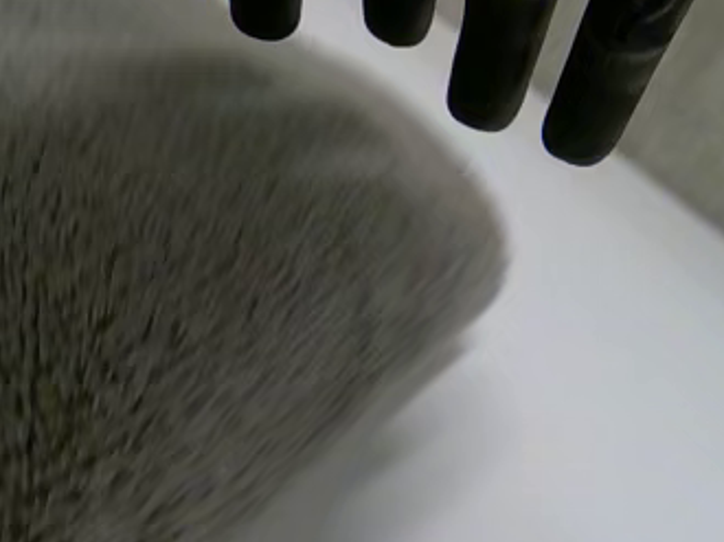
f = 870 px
I need to know which is nearer the camera, the surface at x=703, y=95 or the surface at x=562, y=264.
the surface at x=562, y=264
Depth ordering question: the surface at x=558, y=176 in front of the surface at x=586, y=378 relative to the camera?
no
How much distance separates the camera from the surface at x=553, y=442, in millimeters?
401 mm
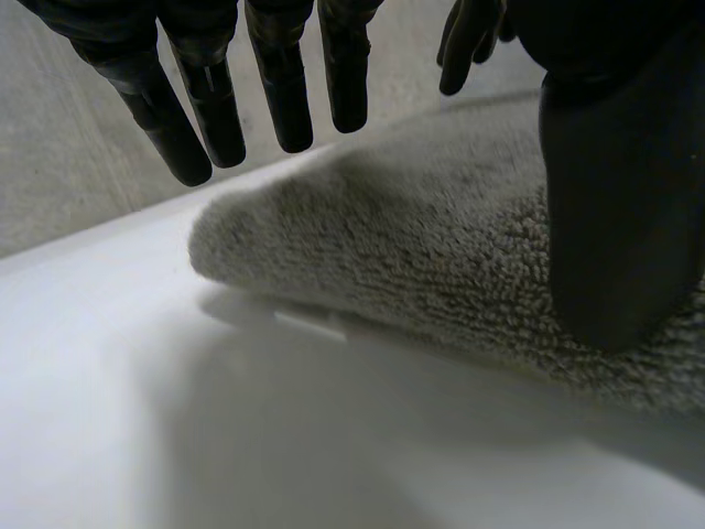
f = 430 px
Depth ordering question: the surface at x=144, y=177 in front of the surface at x=422, y=96 relative to the camera?
yes
How much distance separates the camera from the surface at x=140, y=197, in millimeters?
598 mm
